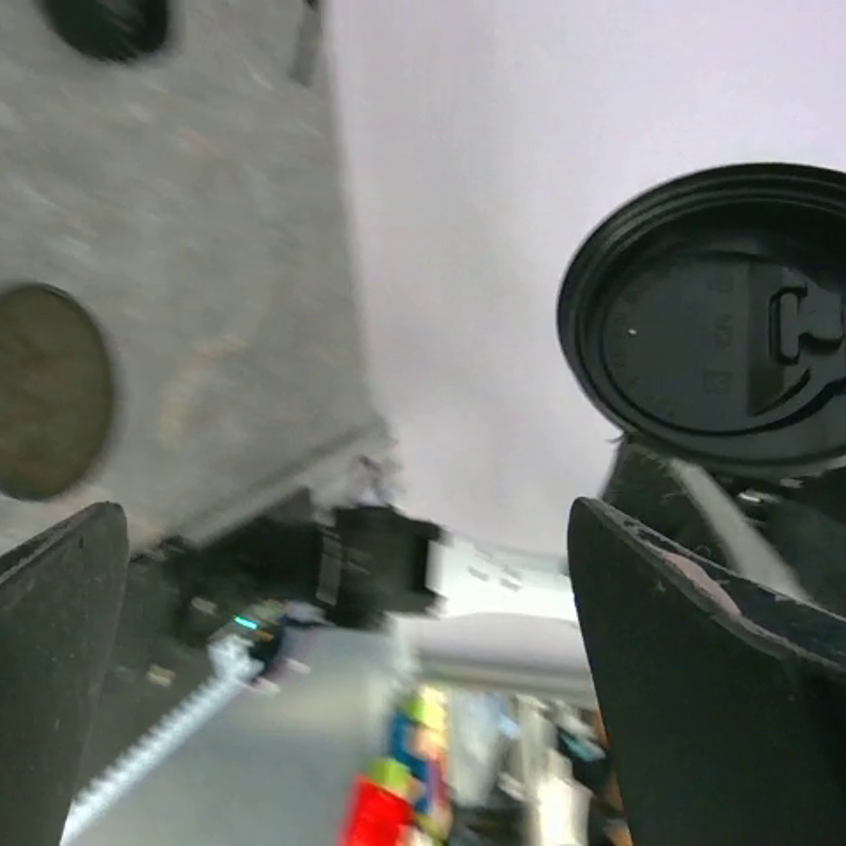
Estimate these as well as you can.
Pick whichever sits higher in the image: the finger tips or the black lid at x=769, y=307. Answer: The black lid at x=769, y=307 is higher in the image.
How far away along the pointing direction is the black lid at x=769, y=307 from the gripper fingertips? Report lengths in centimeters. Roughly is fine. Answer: I'd say 7 cm.
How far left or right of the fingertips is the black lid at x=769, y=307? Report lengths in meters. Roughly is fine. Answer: It comes to 0.11 m right.
